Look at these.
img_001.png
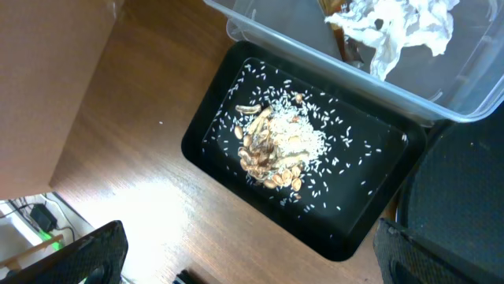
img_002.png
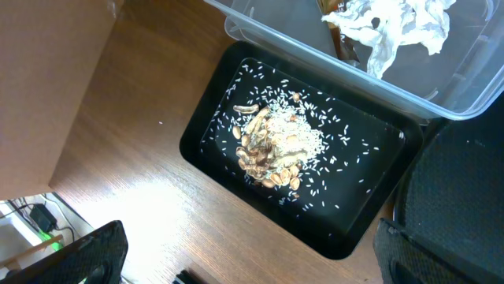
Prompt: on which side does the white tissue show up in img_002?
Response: right

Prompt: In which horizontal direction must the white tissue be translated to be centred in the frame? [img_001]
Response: left

